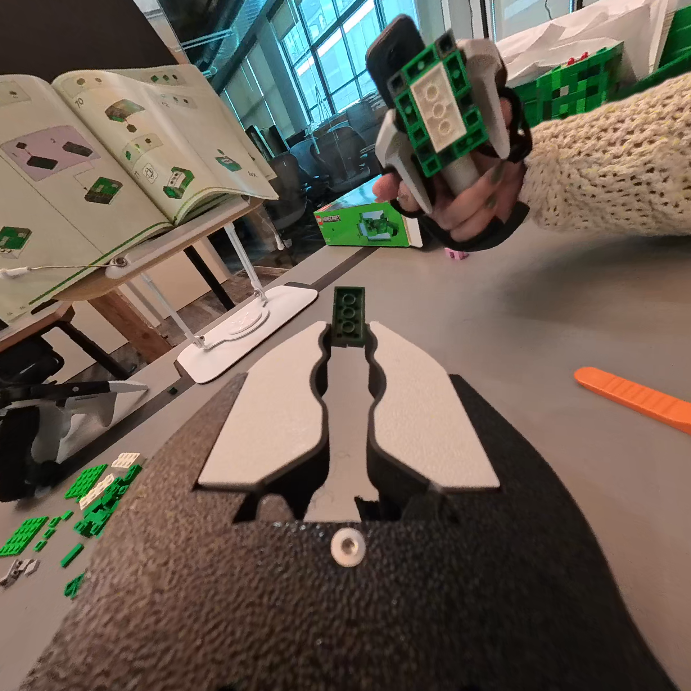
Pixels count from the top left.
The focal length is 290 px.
* **camera-to-green set box at (366, 224) distance:** 51.5 cm
* **the dark green two-by-four brick at (348, 310) camera distance:** 14.2 cm
* **Distance (the assembly at (435, 101), the open instruction book at (112, 149)):** 37.2 cm
* **the orange brick separator at (635, 400) depth from viewpoint:** 16.3 cm
* **the white stand at (239, 336) depth value:** 44.4 cm
